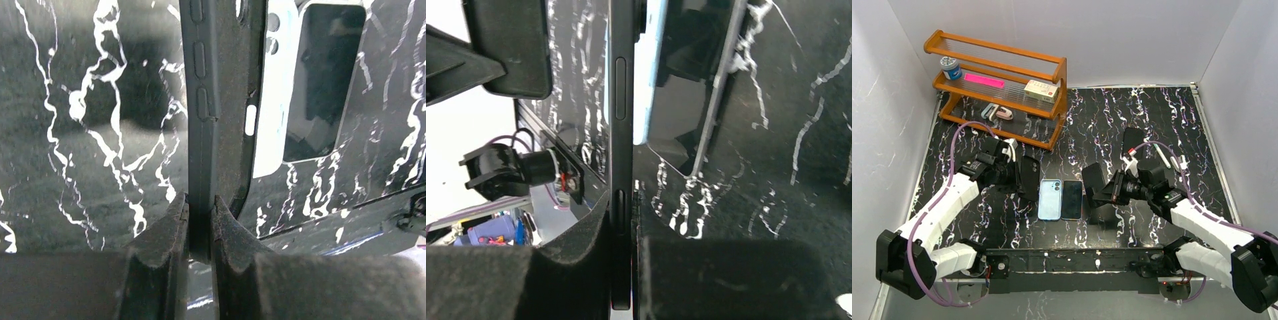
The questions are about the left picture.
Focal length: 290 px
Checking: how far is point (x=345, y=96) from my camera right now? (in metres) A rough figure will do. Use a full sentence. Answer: Point (x=345, y=96) lies at roughly 0.29m from the camera.
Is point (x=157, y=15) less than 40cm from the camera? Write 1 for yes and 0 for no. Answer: 1
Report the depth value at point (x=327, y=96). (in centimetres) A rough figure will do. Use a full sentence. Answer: From where the picture was taken, point (x=327, y=96) is about 28cm away.
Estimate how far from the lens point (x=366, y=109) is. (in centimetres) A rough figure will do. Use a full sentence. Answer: Point (x=366, y=109) has a depth from the camera of 32cm.
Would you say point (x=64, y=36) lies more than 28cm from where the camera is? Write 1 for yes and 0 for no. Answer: 0
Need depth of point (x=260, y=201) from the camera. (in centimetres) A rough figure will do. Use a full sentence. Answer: The estimated depth of point (x=260, y=201) from the camera is 31cm.
